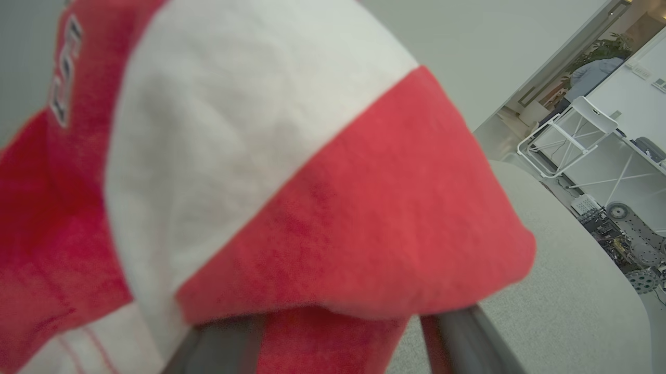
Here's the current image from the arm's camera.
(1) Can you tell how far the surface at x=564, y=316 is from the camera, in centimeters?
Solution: 28 cm
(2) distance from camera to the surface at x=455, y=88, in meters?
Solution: 0.76 m
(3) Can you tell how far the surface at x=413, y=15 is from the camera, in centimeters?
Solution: 52 cm
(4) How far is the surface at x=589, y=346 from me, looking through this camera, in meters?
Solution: 0.26 m
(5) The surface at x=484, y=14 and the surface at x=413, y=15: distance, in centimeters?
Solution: 20 cm
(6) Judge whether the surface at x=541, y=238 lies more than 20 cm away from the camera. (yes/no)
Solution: Yes
